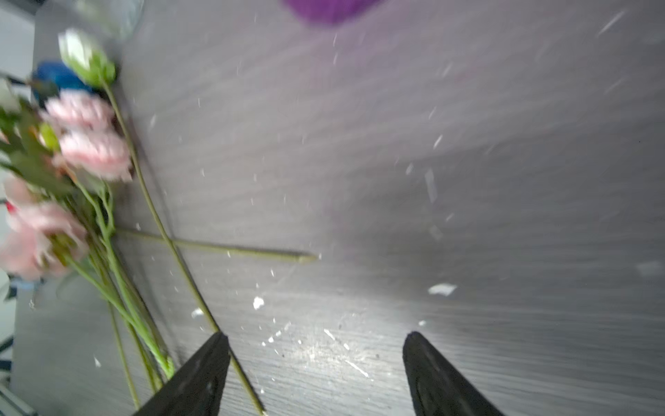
Find the depth of the leafy rose stem at 105,84. I need it in cm.
30.6cm
9cm forward along the gripper axis — would that still leave it short of the dark vase at 319,16? Answer yes or no.
yes
fingertips to the green stem at 292,256, forward component along the tool axis only, in cm?
8.5cm
lateral delta fingertips to the leafy rose stem at 105,84
I need it in cm.
27.6cm to the left
Please state the horizontal and vertical adjustment that aligns the gripper's axis with the dark vase at 319,16. I need it in cm.
0.4cm to the right, 13.3cm up
Test item: indicate whether the green stem at 292,256 is located left or right of the gripper.
left
